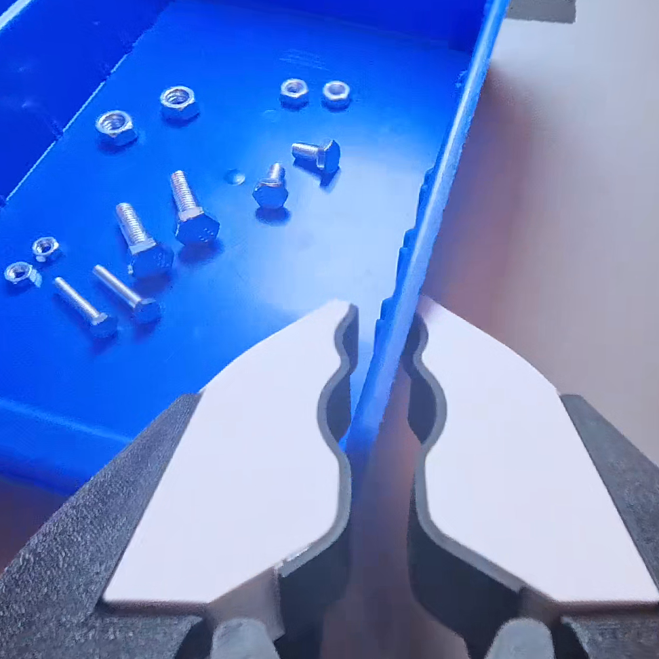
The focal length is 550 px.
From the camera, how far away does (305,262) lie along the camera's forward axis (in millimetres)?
236

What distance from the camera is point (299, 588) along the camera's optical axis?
6.9 cm

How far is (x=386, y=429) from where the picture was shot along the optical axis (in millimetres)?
201

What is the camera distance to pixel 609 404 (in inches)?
7.85

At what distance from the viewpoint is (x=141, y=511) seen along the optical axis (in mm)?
77

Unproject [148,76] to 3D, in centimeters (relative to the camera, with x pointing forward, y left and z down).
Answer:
(29.6, 9.0, -13.0)

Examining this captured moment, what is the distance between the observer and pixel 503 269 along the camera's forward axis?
0.232m

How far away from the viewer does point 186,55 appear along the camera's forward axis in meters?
0.303

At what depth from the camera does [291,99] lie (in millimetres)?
277

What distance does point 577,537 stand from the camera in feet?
0.220
